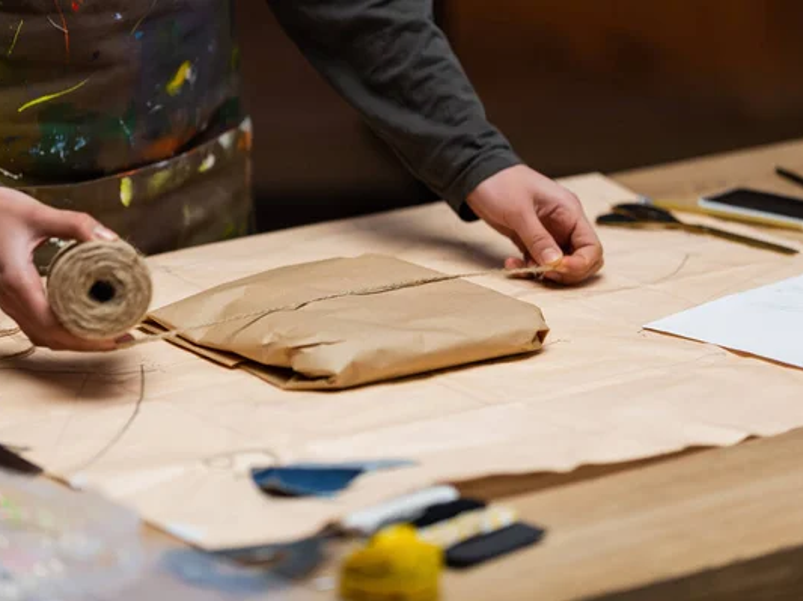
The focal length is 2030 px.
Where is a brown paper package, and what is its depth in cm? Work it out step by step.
Location: (351, 324)
Opposite edges: (149, 324), (544, 324)
Size in pixels = 544 - 149 = 395 px
Real size ≈ 30.2 cm
Distance from the camera = focal length × real size / size in pixels = 2030 × 30.2 / 395 = 155.2 cm
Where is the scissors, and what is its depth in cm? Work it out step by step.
Location: (674, 223)
Opposite edges: (600, 216), (796, 250)
Size in pixels = √((796 - 600)² + (250 - 216)²) = 199 px
Real size ≈ 19.0 cm
Distance from the camera = focal length × real size / size in pixels = 2030 × 19.0 / 199 = 193.8 cm
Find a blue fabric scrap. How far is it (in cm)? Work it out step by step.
Location: (317, 476)
Opposite edges: (256, 484), (413, 463)
Size in pixels = √((413 - 256)² + (484 - 463)²) = 158 px
Real size ≈ 10.4 cm
Distance from the camera = focal length × real size / size in pixels = 2030 × 10.4 / 158 = 133.6 cm
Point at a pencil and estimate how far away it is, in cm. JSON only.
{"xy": [720, 214], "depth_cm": 197.6}
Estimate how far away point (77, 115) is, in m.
1.79
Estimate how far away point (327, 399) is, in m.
1.47
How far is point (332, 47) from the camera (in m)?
1.93
